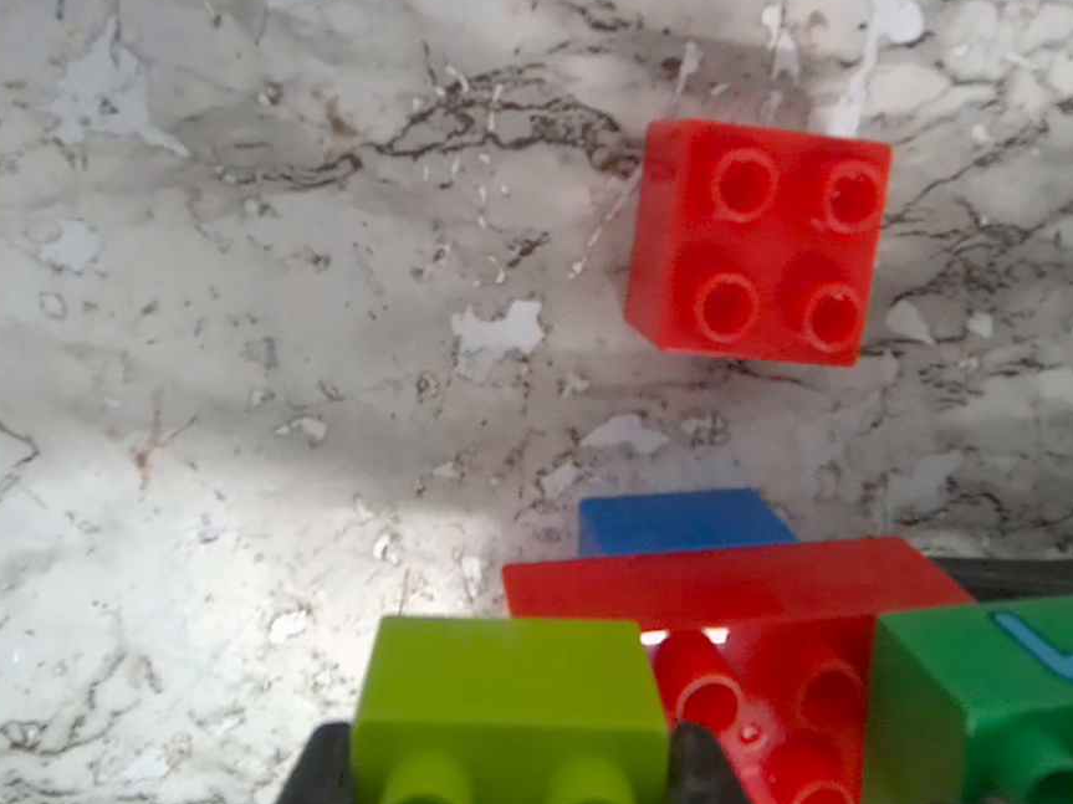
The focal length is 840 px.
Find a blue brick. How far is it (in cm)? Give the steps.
Position in the image: (719, 516)
Opposite edges: (579, 529), (777, 515)
Apparent span = sqrt((777 - 579)^2 + (529 - 515)^2) = 198 px
True span ≈ 3.3 cm
Distance = focal length * true span / apparent span = 840 * 3.3 / 198 = 14.0 cm
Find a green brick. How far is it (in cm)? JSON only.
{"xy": [1042, 708], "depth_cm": 9.1}
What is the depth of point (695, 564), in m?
0.12
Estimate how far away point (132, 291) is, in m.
0.13
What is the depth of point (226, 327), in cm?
13.4
